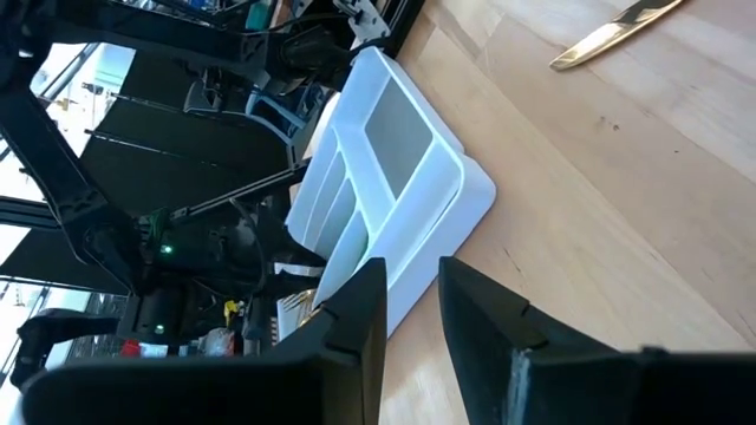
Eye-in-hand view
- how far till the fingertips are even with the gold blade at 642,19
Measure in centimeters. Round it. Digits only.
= 15
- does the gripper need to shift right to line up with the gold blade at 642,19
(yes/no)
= yes
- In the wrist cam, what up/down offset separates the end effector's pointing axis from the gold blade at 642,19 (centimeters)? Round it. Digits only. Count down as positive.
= -8
